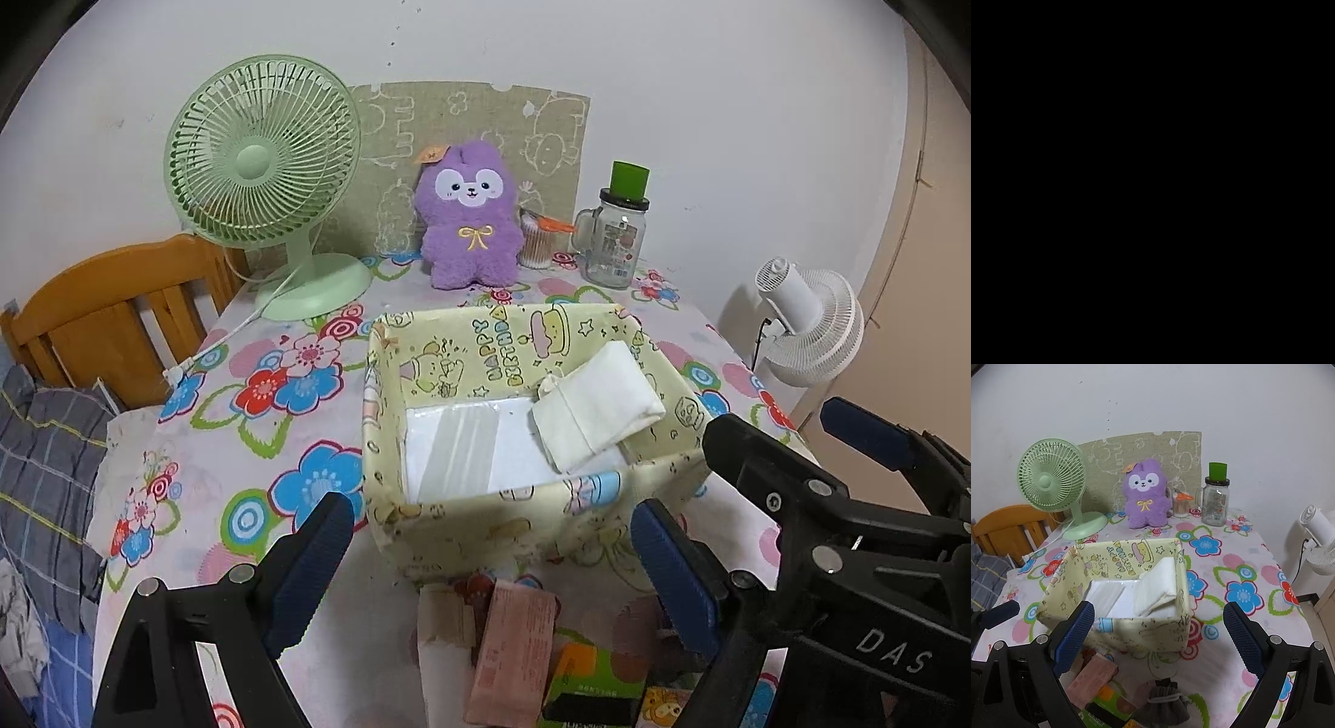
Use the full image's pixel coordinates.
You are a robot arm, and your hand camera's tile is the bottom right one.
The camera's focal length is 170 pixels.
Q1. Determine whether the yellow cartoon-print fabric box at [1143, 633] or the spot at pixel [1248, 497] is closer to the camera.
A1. The yellow cartoon-print fabric box at [1143, 633].

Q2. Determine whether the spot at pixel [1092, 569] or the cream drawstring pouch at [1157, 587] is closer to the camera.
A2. The cream drawstring pouch at [1157, 587].

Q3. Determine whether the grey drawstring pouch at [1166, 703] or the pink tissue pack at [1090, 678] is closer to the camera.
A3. The grey drawstring pouch.

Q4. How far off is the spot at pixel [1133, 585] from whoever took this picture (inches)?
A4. 13 in.

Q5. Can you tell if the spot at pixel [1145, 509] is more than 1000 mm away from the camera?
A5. No.

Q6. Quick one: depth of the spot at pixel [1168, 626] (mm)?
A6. 163 mm.

